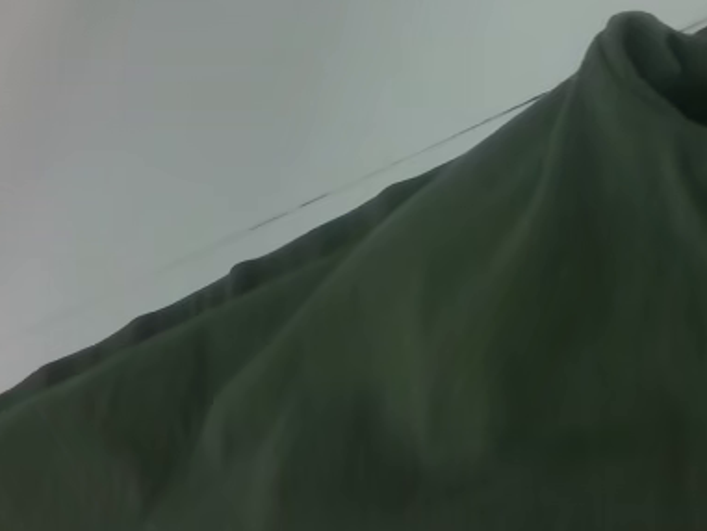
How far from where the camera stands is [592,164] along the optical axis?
0.285m

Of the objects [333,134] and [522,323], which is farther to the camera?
[333,134]

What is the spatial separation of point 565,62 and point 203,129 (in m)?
0.234

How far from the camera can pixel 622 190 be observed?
0.280 metres

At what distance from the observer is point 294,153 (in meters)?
0.493

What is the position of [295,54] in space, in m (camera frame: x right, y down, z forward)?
(-0.028, -0.101, 0.542)

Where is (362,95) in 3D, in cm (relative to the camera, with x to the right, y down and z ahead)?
(0.4, -7.2, 47.8)

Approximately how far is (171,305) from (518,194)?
0.229 metres

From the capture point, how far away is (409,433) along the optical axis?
1.030ft

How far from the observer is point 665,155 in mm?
271

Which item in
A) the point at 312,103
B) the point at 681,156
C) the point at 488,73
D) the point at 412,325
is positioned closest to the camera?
the point at 681,156

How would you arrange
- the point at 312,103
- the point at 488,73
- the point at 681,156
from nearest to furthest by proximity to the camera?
the point at 681,156
the point at 488,73
the point at 312,103

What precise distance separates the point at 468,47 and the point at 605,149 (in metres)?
0.168

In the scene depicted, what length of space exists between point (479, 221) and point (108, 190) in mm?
339

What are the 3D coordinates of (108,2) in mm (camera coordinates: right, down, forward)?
(-168, -180, 783)

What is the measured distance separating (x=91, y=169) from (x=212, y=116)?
0.112 meters

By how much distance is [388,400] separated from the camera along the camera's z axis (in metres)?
0.326

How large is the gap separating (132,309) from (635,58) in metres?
0.305

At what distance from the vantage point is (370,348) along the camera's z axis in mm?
342

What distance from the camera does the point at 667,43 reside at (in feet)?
0.964

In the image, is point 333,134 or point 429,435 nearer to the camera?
point 429,435

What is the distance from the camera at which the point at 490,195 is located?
324 millimetres

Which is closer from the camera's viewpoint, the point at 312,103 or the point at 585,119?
the point at 585,119
